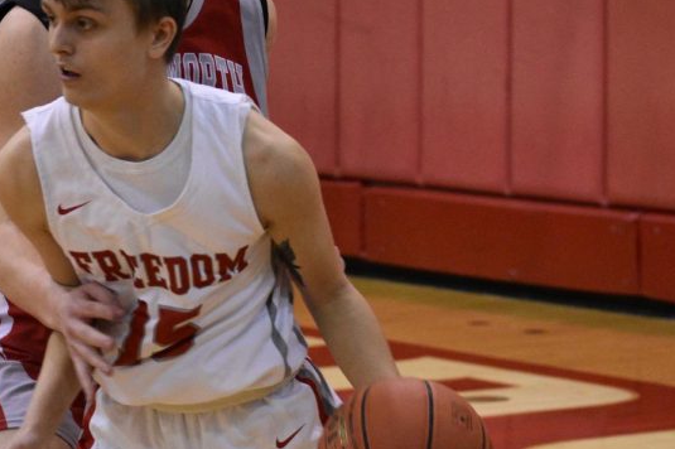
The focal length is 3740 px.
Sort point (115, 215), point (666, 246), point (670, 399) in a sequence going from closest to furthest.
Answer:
point (115, 215), point (670, 399), point (666, 246)

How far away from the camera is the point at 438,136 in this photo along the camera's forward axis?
15944mm

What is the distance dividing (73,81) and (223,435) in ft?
1.92

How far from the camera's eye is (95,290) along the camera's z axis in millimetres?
4895

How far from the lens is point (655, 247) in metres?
14.3

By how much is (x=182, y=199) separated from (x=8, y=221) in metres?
0.68

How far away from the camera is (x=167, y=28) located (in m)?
4.83

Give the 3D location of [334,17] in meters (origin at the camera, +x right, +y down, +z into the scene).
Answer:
(-0.01, -0.92, 16.66)

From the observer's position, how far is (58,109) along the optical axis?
4987mm

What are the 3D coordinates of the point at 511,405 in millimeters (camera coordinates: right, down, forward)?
(520, 541, 11188)

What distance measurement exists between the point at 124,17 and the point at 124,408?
2.04ft

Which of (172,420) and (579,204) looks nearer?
(172,420)

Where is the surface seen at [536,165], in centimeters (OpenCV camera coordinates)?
(81, -24, 1525)

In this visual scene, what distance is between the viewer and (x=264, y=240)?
503 cm

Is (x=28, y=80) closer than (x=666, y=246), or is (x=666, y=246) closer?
(x=28, y=80)

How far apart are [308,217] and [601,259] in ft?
32.2

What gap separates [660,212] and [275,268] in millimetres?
9417

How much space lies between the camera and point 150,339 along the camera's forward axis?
492cm

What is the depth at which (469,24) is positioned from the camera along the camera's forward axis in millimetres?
15593

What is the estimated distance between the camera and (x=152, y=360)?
4927 millimetres

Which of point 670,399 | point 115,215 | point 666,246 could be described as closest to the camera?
point 115,215

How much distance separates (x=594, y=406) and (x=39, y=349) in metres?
5.50

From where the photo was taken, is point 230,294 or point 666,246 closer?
point 230,294
